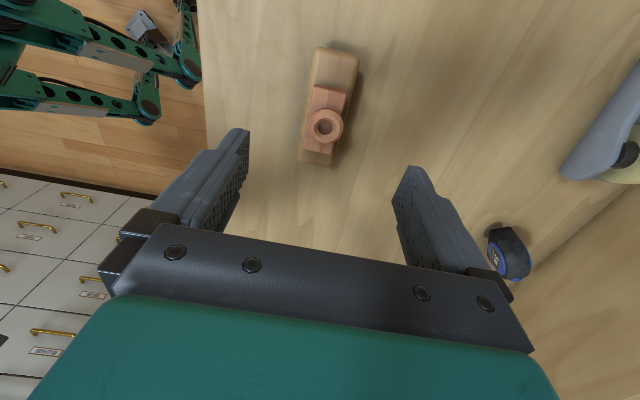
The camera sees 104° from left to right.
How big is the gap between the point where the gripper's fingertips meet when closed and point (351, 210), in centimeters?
26.6

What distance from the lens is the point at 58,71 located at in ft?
3.717

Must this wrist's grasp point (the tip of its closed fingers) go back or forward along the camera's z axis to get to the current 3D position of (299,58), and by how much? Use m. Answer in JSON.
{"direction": "forward", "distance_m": 0.130}

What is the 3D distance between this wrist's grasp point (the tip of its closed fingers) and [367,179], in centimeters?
23.2

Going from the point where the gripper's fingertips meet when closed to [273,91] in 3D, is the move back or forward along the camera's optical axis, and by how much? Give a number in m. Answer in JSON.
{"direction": "forward", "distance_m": 0.152}

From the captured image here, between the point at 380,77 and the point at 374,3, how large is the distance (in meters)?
0.069

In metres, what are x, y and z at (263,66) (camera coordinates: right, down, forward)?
(-0.064, -0.152, 0.288)

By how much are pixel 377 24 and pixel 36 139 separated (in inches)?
75.07

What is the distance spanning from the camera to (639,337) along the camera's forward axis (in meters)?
0.324

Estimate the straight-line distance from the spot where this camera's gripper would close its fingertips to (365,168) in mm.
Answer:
221

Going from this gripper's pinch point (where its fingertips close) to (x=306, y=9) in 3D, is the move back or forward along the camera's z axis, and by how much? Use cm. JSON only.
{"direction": "forward", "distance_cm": 10.3}

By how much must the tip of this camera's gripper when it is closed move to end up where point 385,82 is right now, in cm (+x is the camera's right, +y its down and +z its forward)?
(7.2, -11.7, 14.1)

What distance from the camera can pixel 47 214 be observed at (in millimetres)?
1227

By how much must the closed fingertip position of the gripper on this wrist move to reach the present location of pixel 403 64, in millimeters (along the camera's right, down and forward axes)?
(89, -131, 129)

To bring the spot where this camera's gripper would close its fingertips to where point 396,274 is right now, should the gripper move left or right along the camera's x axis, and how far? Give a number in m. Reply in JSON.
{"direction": "right", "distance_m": 0.017}

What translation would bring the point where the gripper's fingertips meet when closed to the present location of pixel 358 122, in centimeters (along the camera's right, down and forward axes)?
(4.5, -8.0, 17.1)

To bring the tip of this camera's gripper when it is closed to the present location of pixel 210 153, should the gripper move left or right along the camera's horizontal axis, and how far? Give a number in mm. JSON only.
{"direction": "left", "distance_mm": 52}

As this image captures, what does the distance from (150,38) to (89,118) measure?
64.2 centimetres

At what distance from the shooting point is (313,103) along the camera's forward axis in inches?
10.17

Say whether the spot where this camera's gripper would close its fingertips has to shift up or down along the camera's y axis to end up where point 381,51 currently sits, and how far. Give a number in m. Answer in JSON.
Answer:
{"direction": "up", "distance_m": 0.142}
